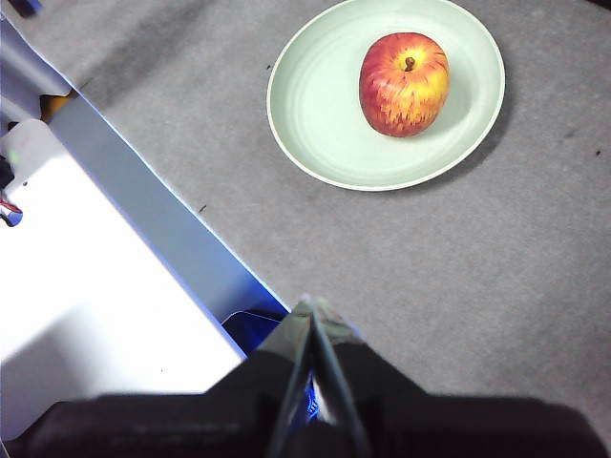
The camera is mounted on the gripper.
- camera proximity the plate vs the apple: the apple
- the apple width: 69mm
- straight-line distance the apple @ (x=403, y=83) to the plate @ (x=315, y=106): 106mm
